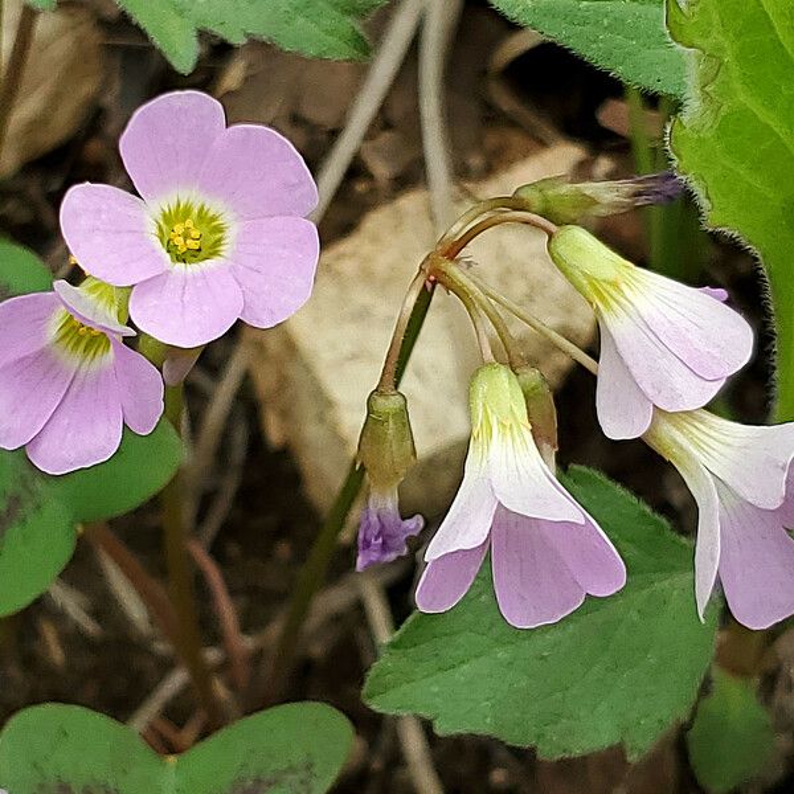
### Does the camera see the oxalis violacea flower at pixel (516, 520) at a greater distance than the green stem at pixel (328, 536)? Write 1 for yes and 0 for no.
0

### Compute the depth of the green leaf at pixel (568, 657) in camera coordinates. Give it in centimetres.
Its depth is about 14.8 centimetres.

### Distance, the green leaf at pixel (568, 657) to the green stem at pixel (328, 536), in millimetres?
It comes to 21 millimetres.

